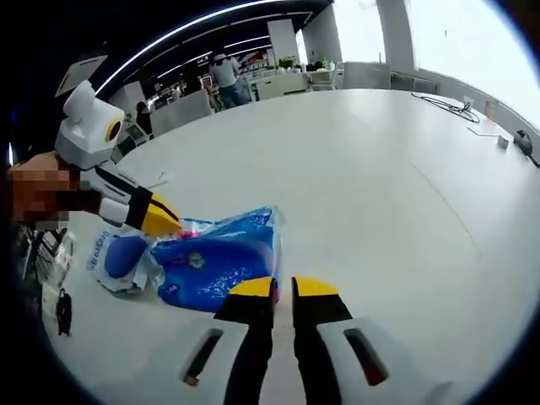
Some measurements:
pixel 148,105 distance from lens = 221 centimeters.
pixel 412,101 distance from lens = 52 centimeters.
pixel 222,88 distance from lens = 206 centimeters.
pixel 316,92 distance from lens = 73 centimeters.
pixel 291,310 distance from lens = 12 centimeters.
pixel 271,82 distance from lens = 243 centimeters.
